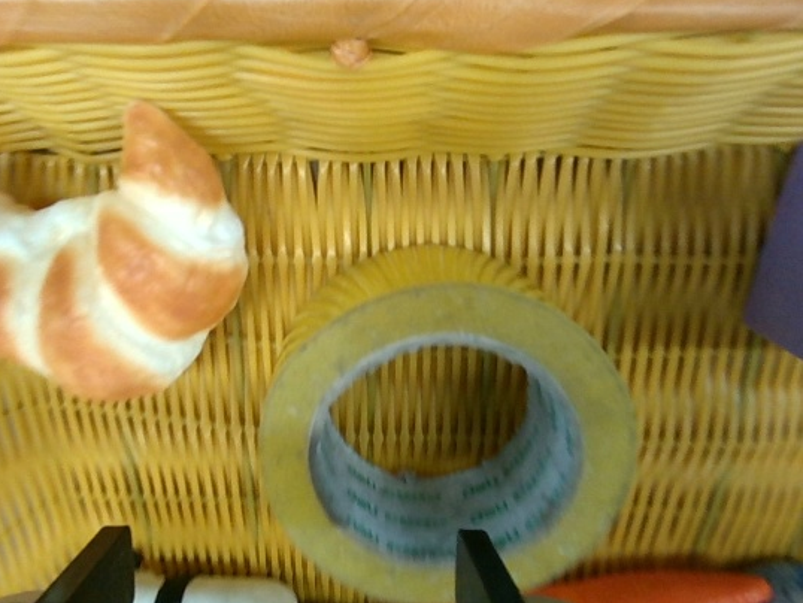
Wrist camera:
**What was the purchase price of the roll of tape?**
The purchase price of the roll of tape cannot be determined from the photo.

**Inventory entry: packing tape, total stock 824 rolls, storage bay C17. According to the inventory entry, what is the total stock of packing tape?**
The total stock of packing tape is 824 rolls.

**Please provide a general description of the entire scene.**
The photo shows the inside of a yellow woven basket with a roll of yellowish tape near the centre and a croissant-shaped item at the left. Part of a purple object is visible at the right edge, while a white object with a black band and an orange object are partly visible along the bottom. Two dark gripper fingers also extend into view from below.

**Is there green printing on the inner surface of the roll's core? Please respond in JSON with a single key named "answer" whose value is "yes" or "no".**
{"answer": "yes"}

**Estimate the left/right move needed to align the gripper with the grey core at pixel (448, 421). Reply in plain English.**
From here, 56 mm to the right.

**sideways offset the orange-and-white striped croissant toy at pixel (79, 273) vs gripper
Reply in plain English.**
About 59 mm to the left, I think.

